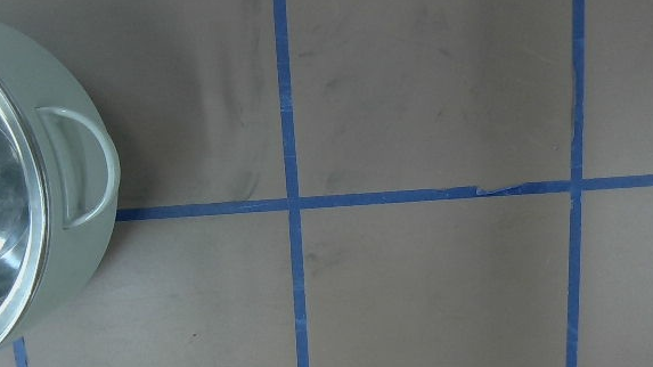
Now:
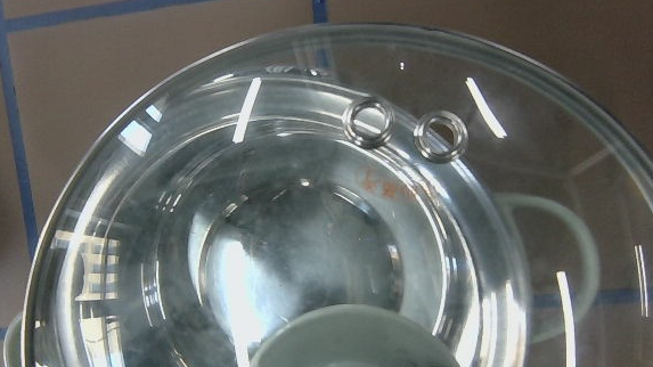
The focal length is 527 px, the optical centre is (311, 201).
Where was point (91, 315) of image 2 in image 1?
out of view
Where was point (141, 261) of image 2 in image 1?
out of view
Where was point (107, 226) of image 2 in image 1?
out of view
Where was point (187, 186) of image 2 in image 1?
out of view
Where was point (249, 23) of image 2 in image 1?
out of view
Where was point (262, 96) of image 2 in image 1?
out of view
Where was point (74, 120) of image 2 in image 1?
out of view
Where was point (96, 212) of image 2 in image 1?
out of view
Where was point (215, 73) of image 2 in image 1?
out of view
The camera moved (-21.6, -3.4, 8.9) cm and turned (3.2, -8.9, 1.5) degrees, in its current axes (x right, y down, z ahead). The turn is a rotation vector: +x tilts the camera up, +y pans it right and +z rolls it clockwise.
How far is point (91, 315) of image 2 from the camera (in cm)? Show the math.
Same point in image 1: out of view, so can't triangulate
Estimated depth: about 22.6 cm
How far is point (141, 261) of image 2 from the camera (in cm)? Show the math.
Same point in image 1: out of view, so can't triangulate
Estimated depth: about 24.2 cm
